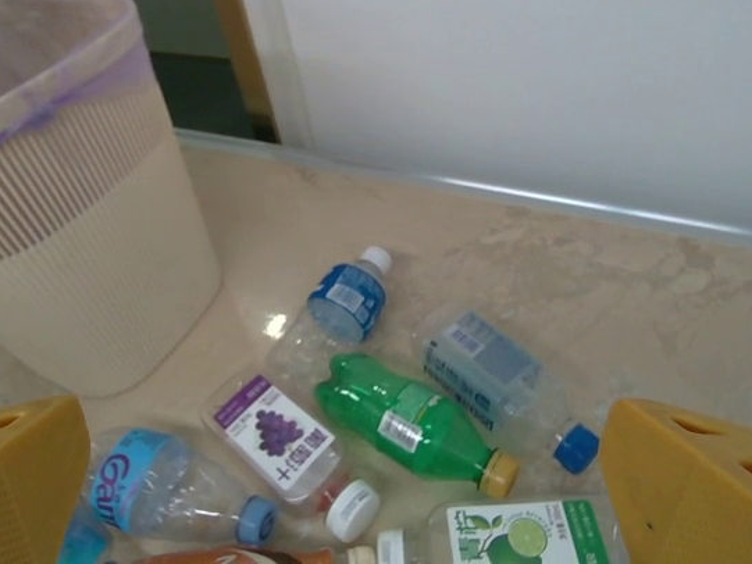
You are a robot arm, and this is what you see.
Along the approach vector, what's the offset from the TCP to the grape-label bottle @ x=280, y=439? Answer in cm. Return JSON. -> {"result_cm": 23.1}
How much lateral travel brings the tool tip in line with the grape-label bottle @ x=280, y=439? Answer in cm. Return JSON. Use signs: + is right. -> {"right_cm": -4.8}
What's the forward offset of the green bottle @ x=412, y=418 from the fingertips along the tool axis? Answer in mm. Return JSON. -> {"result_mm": 221}
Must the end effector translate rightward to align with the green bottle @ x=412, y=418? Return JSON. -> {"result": true}
